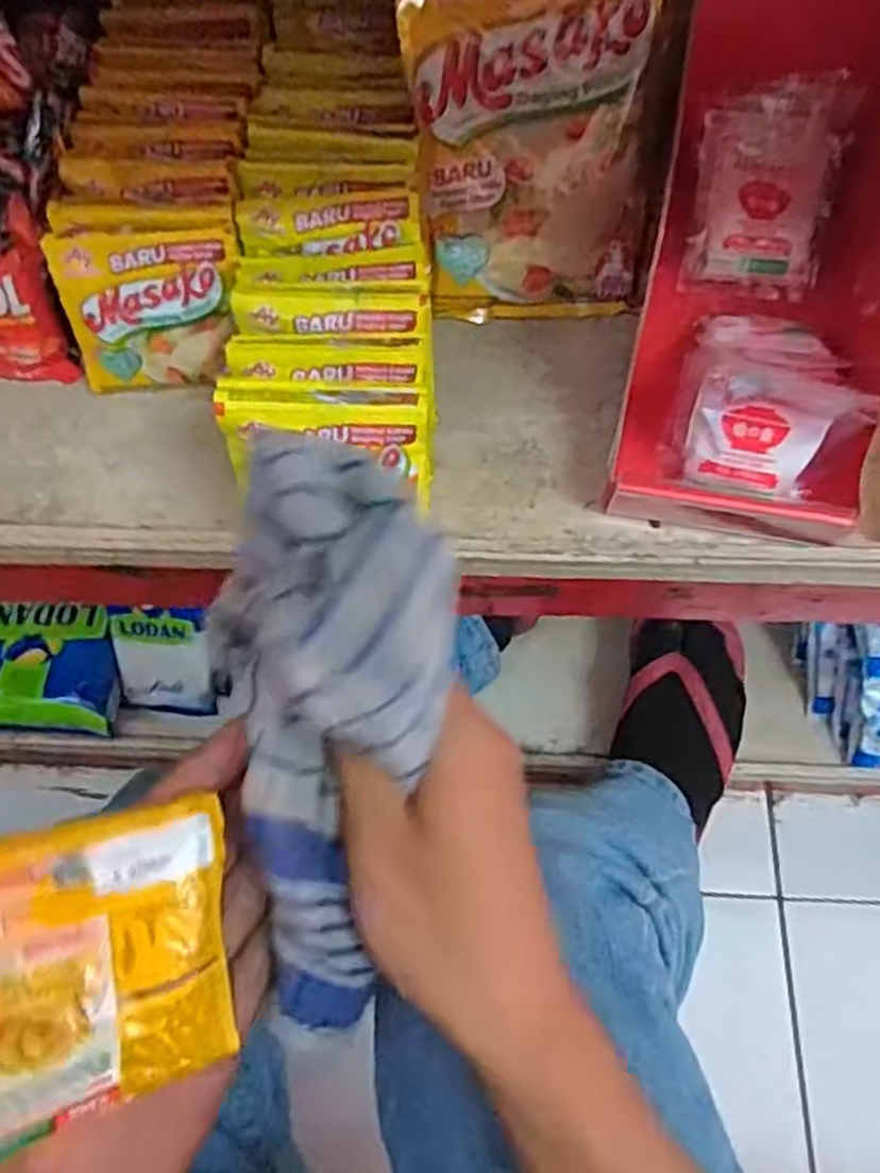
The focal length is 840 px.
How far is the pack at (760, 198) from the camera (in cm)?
44.1
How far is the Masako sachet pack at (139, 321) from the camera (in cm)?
41.1
